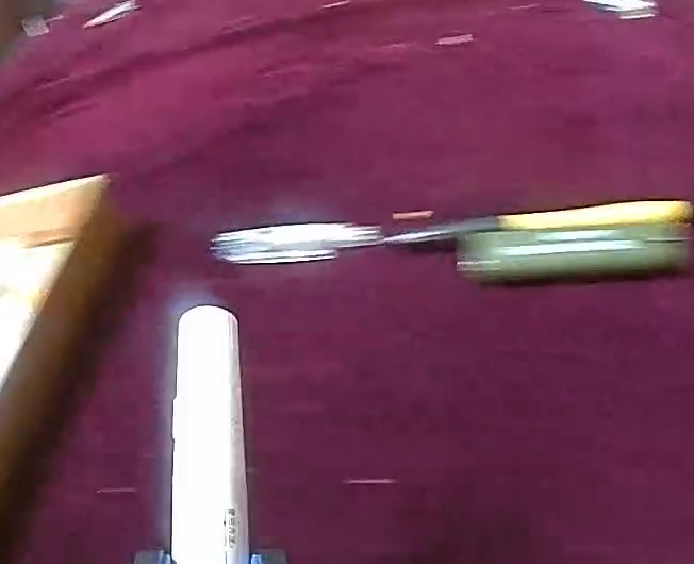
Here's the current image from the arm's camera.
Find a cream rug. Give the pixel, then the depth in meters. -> This image doesn't seem to have a cream rug in it.
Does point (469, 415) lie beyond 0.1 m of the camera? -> Yes
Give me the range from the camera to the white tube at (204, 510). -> 0.109 m
